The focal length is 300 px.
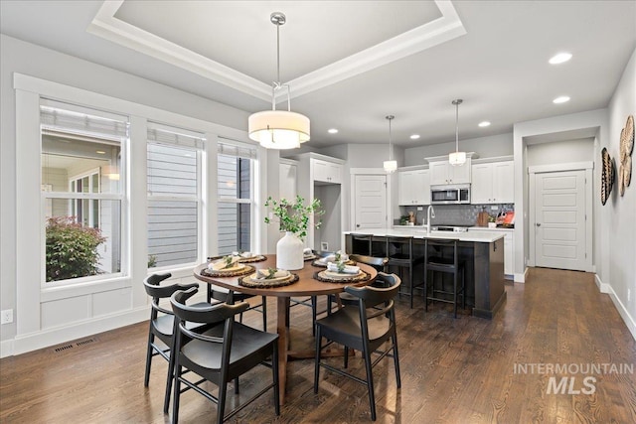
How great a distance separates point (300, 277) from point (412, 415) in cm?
111

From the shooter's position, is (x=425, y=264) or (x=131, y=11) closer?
(x=131, y=11)

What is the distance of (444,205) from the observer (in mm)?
6750

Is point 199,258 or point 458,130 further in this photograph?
point 458,130

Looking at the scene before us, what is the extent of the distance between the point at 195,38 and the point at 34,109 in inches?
62.6

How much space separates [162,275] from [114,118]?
2.02 m

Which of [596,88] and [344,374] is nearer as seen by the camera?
[344,374]

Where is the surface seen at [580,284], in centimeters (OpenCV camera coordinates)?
(431, 119, 497)

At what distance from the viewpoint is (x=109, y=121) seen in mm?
3258

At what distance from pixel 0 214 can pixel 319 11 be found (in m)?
3.22

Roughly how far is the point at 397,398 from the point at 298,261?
3.87 ft

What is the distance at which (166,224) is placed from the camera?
12.4ft

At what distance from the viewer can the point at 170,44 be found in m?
3.03

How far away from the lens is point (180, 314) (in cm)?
160

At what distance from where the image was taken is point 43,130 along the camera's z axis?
2908 mm

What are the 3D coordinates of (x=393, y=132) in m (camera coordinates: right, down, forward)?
(1.47, -1.56, 5.92)

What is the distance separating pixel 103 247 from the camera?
3.29m

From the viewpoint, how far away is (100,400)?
202 cm

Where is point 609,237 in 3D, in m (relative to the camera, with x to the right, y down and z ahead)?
(4.14, 0.37, 4.30)

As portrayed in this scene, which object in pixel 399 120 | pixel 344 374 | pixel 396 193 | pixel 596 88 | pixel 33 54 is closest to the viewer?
pixel 344 374

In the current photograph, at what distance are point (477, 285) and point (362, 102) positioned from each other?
9.21 ft

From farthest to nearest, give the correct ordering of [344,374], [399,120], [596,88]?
[399,120] → [596,88] → [344,374]

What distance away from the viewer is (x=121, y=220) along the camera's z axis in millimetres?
3381
